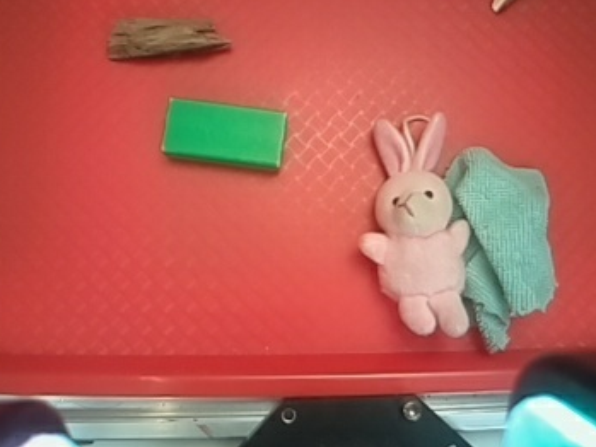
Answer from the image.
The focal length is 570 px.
Which thirds line would the pink plush rabbit have to cross the centre of the frame to reach: right or left?
left
If the picture were mirrored top-to-bottom, would the green block at (217, 133) then sit nearer the top edge than the pink plush rabbit?
no
If you traced a finger across the picture starting from its left side, would it hit the green block at (217, 133) after the pink plush rabbit?
no
Trimming the image upward from its lower edge, which of the green block at (217, 133) or the pink plush rabbit is the first to be trimmed off?
the pink plush rabbit
